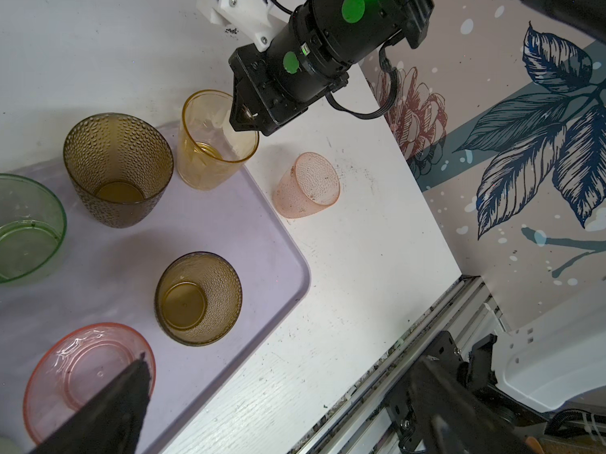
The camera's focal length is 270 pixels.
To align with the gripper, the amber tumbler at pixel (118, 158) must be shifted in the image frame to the right.
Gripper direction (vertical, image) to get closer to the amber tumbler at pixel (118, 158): up.
